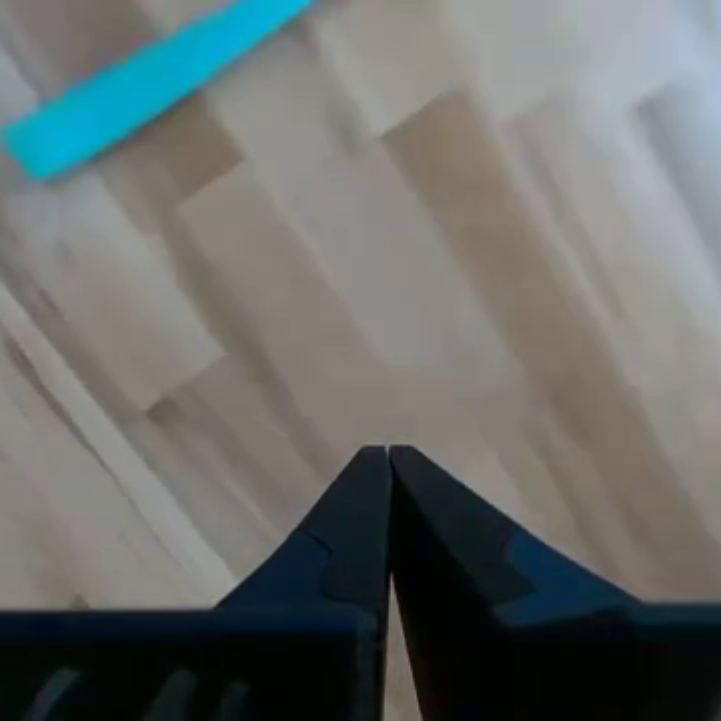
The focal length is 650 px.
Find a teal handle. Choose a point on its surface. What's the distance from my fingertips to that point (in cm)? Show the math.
Where the fingertips would meet: pixel (395, 473), depth ≈ 10.9 cm
Teal handle: pixel (113, 103), depth ≈ 20.1 cm
Forward = object depth - fingertip depth = 20.1 - 10.9 = 9.2 cm
Right of the fingertips ≈ -7.9 cm
Down from the fingertips ≈ -9.9 cm
Straight-line distance = √(forward² + right² + down²) = √(9.2² + (-7.9)² + (-9.9)²) = 15.7 cm
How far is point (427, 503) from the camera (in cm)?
8.3
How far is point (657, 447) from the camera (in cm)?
26.6
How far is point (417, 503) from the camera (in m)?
0.083
